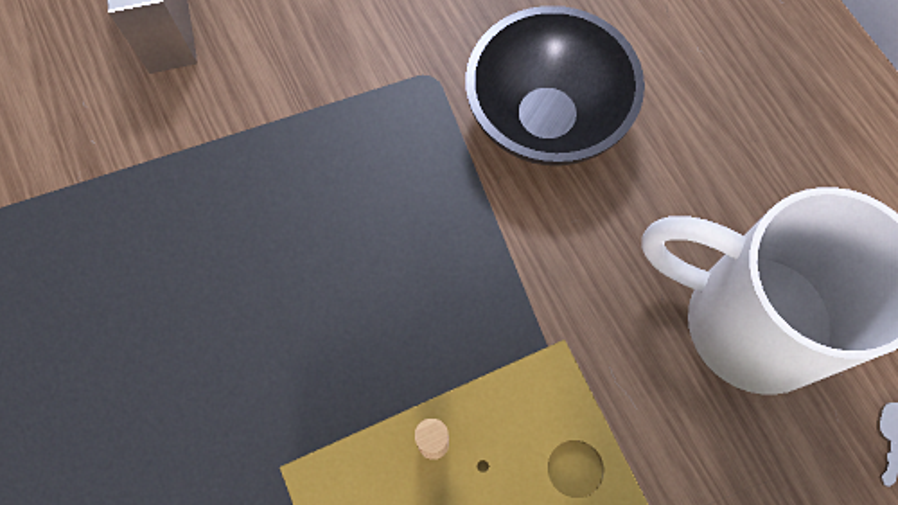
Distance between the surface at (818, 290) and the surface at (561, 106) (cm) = 16
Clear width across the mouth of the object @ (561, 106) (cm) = 8
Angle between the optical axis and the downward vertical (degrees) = 19
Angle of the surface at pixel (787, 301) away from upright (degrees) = 90
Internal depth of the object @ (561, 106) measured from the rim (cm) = 3
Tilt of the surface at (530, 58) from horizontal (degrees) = 44
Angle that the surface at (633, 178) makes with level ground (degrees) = 0
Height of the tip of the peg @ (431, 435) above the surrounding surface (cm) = 3
